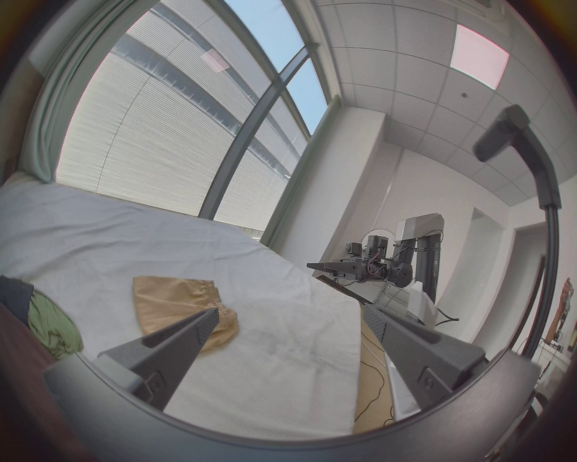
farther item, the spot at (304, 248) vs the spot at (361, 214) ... the spot at (361, 214)
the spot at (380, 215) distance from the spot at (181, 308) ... 2.86 m
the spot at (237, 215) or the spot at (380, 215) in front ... the spot at (237, 215)
